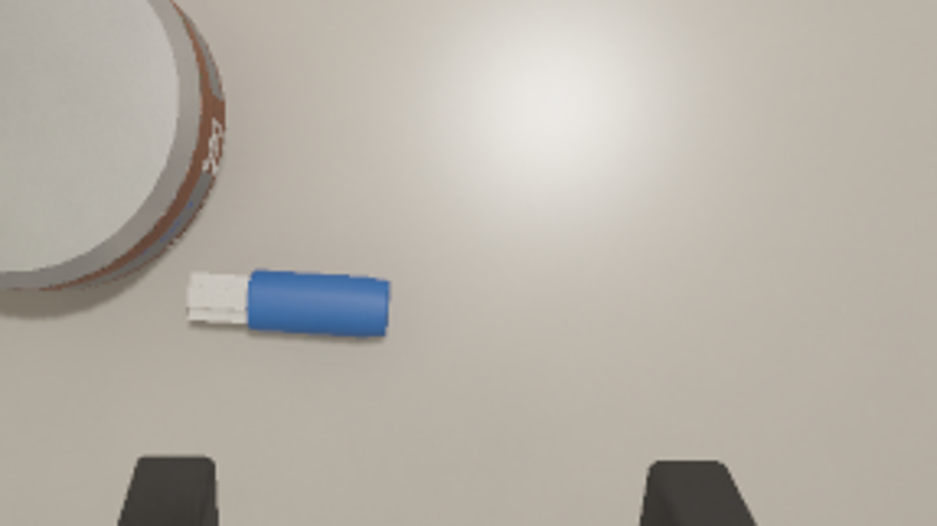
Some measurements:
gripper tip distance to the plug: 12 cm
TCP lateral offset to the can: Left 8 cm
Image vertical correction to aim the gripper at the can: Up
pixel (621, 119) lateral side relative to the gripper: Right
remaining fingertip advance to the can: 12 cm
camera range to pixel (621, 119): 25 cm
